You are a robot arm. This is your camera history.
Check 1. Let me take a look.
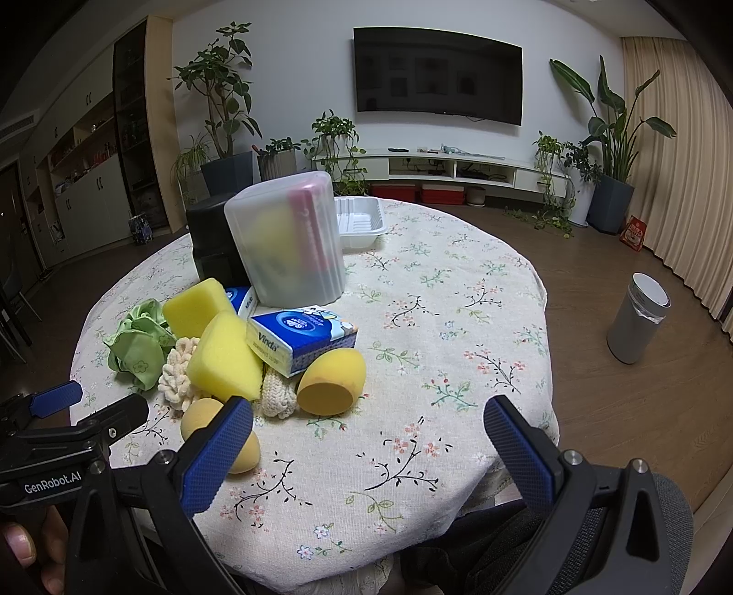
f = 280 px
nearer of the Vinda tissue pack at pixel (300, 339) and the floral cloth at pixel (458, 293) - the Vinda tissue pack
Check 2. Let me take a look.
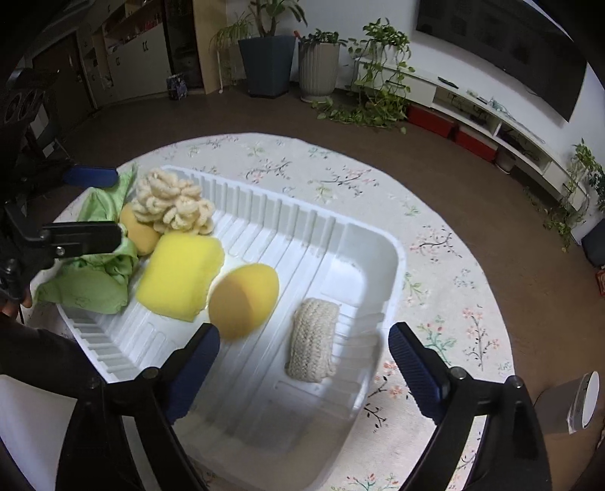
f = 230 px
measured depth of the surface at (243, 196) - 0.196 m
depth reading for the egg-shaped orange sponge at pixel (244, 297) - 0.141 m
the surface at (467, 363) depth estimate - 0.142 m
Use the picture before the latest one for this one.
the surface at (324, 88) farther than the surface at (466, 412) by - 1.414 m
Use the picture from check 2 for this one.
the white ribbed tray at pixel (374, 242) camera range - 0.172 m
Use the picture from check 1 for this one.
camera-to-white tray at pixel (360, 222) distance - 0.480 m
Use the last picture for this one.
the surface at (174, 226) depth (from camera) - 0.165 m
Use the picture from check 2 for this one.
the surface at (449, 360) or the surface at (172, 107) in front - the surface at (449, 360)
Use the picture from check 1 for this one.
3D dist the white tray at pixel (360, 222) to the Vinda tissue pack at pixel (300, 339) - 0.350 m
